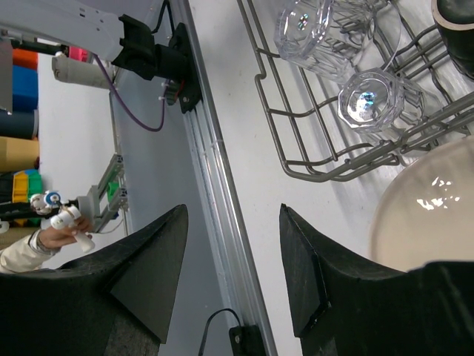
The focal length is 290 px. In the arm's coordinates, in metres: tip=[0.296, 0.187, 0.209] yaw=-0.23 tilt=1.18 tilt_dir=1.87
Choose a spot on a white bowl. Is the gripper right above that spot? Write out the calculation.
White bowl: at (424, 219)
Spot straight below the gripper: (399, 202)
Error right in the image ~ 0.021 m
Error up in the image ~ -0.014 m
Image right, in the arm's axes = (cos(yaw), sin(yaw)) = (cos(-0.23), sin(-0.23)) = (0.974, -0.228)
Image up, in the arm's axes = (-sin(yaw), cos(yaw)) = (0.228, 0.974)
Move = error right * image right + error up * image up = 0.021 * (0.974, -0.228) + (-0.014) * (0.228, 0.974) = (0.017, -0.018) m
Target = tip + move = (0.296, 0.187) + (0.017, -0.018) = (0.313, 0.169) m
Length of the move = sqrt(0.017**2 + (-0.018)**2) = 0.025 m
Lined up (within 0.02 m)? 0.025 >= 0.02, so no
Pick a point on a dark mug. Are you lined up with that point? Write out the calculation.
Dark mug: at (453, 15)
Spot straight below the gripper: (399, 202)
Error right in the image ~ 0.069 m
Error up in the image ~ 0.115 m
Image right, in the arm's axes = (cos(yaw), sin(yaw)) = (cos(-0.23), sin(-0.23)) = (0.974, -0.228)
Image up, in the arm's axes = (-sin(yaw), cos(yaw)) = (0.228, 0.974)
Move = error right * image right + error up * image up = 0.069 * (0.974, -0.228) + 0.115 * (0.228, 0.974) = (0.093, 0.096) m
Target = tip + move = (0.296, 0.187) + (0.093, 0.096) = (0.389, 0.283) m
Length of the move = sqrt(0.093**2 + 0.096**2) = 0.134 m
Lined up (within 0.02 m)? 0.134 >= 0.02, so no
